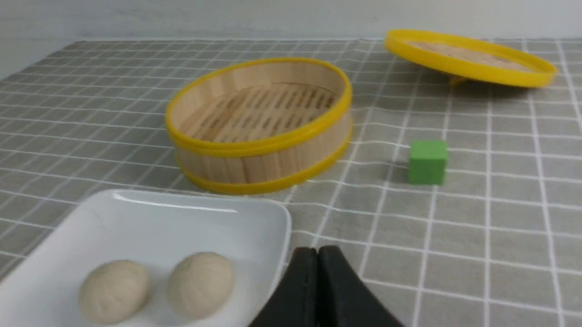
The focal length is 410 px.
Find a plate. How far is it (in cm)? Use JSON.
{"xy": [148, 227], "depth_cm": 41.5}
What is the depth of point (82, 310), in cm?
31.7
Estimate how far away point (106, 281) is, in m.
0.317
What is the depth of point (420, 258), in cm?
35.1
